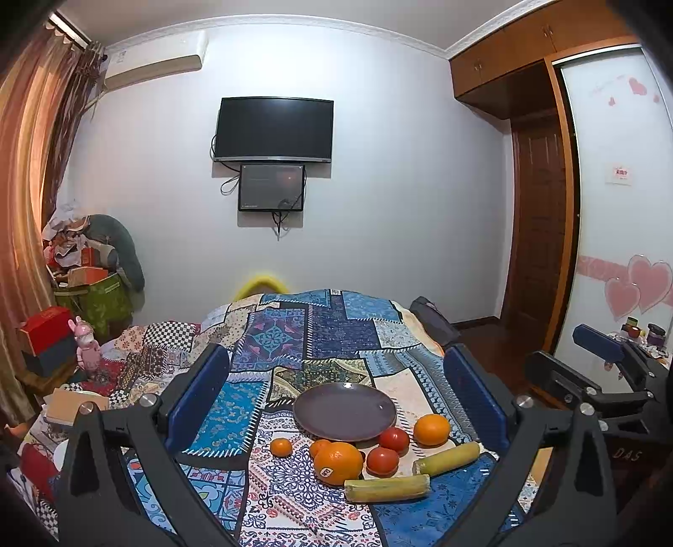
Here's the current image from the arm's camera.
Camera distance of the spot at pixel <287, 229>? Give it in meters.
About 1.579 m
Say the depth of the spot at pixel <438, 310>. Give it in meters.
About 2.016 m
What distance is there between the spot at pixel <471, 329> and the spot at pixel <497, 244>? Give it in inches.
About 32.2 in
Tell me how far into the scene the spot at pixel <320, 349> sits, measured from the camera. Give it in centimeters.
About 69.3 cm
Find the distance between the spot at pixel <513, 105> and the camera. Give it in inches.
About 57.4 in
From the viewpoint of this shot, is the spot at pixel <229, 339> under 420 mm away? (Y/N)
N
